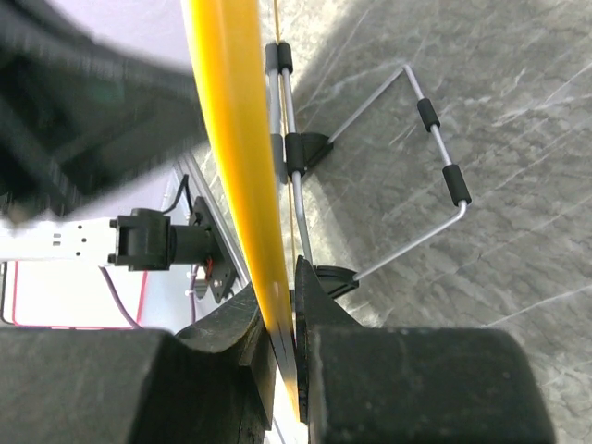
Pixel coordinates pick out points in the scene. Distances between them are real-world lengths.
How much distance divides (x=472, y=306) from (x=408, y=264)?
0.058m

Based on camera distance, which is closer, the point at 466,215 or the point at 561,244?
the point at 561,244

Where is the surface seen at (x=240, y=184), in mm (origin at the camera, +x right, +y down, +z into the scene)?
(-11, -6, 64)

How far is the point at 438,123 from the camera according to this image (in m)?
0.269

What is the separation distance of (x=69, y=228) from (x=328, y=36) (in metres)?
0.387

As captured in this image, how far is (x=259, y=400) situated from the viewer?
0.207 feet

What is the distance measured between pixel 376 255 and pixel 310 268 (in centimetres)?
19.6

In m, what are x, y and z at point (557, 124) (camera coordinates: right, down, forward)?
(0.146, -0.055, 0.207)

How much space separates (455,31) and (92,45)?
0.783 ft

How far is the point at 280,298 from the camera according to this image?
0.084 meters

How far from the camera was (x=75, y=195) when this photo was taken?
5.91 inches

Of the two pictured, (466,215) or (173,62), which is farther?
(173,62)

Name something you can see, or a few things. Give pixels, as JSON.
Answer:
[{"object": "bent wire stand", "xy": [457, 185]}]

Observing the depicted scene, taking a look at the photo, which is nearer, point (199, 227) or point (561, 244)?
point (561, 244)

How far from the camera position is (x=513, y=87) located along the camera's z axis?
0.227 meters

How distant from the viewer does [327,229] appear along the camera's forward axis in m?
0.365

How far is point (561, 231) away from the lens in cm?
20.2

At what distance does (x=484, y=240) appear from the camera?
0.778 feet
